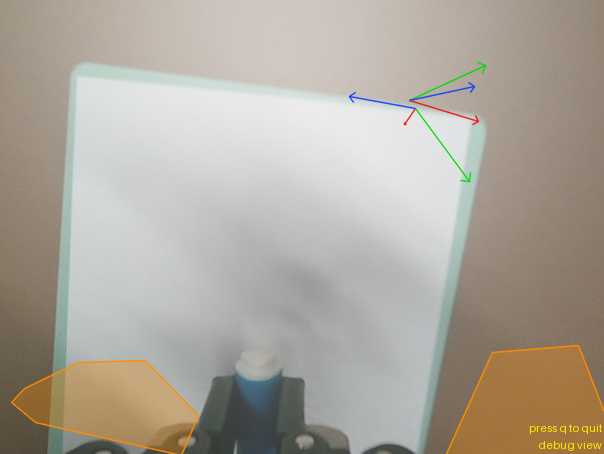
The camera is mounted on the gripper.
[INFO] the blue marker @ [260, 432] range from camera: 15.0 centimetres
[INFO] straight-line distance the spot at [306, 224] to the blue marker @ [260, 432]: 13.1 centimetres
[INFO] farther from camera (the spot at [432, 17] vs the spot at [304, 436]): The spot at [432, 17]
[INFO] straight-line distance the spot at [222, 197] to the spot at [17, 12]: 14.7 centimetres
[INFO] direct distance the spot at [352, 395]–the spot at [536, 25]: 22.1 centimetres
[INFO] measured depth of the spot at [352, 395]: 27.3 centimetres
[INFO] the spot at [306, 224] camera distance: 26.1 centimetres
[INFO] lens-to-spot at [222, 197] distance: 26.1 centimetres
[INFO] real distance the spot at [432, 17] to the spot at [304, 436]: 21.6 centimetres
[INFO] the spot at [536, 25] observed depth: 24.8 centimetres
